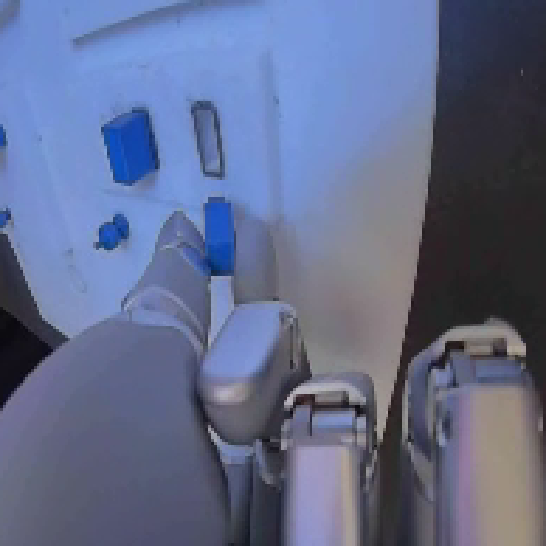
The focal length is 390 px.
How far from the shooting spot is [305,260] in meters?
0.16

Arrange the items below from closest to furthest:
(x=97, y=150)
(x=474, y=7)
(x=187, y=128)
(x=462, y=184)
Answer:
(x=474, y=7)
(x=462, y=184)
(x=187, y=128)
(x=97, y=150)

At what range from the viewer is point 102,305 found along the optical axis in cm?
27.9

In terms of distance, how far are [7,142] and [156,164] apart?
155 mm

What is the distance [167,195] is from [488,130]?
5.18 inches

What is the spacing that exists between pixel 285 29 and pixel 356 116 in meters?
0.03

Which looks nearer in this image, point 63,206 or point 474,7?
point 474,7

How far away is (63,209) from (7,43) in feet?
0.33

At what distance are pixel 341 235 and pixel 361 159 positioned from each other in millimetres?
26

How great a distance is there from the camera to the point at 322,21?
115mm

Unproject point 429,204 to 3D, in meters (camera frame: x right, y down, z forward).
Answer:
(0.052, -0.019, 0.125)

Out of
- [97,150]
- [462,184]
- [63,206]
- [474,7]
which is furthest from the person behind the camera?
[63,206]

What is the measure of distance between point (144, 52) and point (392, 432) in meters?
0.17

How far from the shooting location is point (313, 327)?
0.17 m

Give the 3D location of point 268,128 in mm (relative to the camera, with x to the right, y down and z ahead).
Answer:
(-1, -41, 137)

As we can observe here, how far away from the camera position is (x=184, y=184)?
16.6 centimetres

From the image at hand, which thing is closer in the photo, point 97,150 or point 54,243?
point 97,150

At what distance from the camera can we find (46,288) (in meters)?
0.33

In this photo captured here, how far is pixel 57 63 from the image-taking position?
7.10 inches

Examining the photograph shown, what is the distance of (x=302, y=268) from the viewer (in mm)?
162

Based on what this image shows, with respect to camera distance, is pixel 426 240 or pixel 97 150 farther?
pixel 97 150

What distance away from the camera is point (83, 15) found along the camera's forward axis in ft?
0.49

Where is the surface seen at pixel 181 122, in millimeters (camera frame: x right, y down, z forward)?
(-35, -49, 150)
